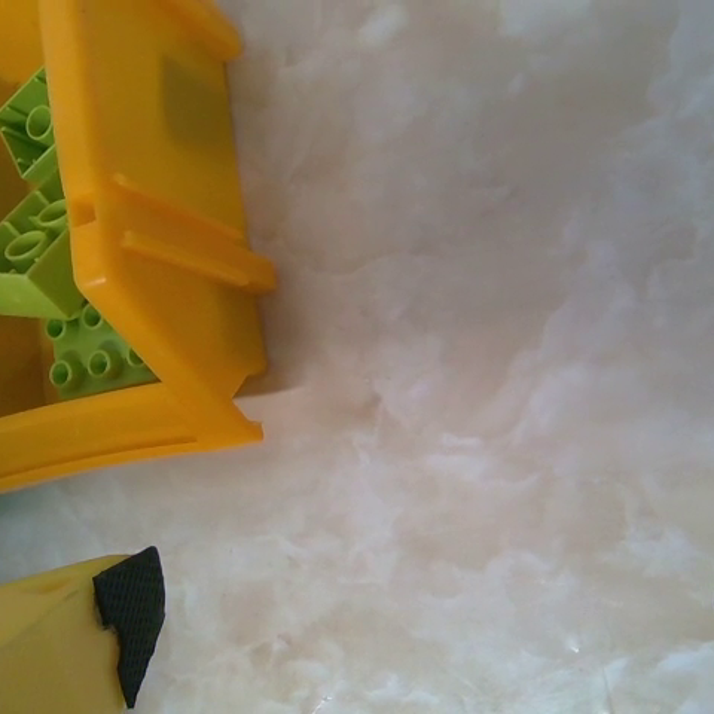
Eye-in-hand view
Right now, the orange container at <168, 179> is 5.4 in from the gripper tips.
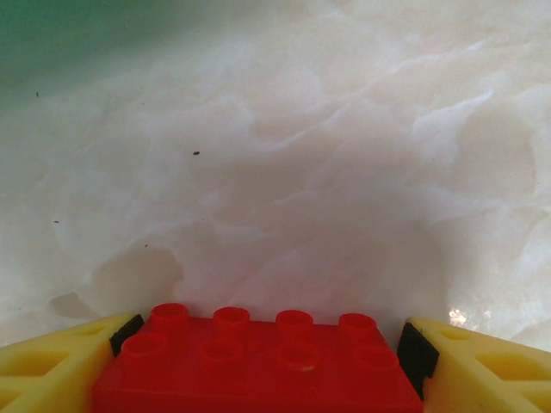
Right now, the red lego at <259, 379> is 1.1 in from the gripper tips.
